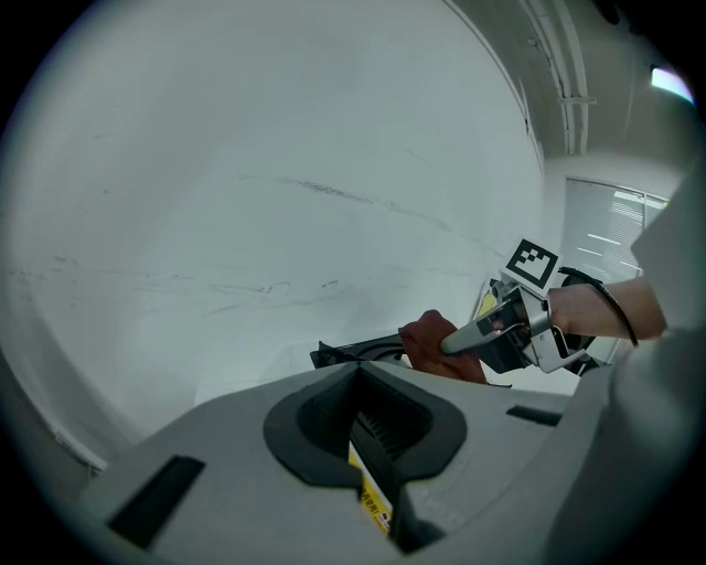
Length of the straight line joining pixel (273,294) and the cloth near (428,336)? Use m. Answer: 0.228 m or so.
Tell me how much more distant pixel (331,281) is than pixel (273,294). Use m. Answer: That's about 0.038 m.
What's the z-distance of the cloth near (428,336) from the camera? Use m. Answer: Around 0.224 m.
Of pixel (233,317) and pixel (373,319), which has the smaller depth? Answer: It looks like pixel (233,317) is nearer.
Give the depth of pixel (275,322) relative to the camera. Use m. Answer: That's 0.228 m.
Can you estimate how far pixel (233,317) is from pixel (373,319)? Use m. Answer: 0.239 m or so.
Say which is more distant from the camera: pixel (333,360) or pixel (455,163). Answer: My answer is pixel (455,163).
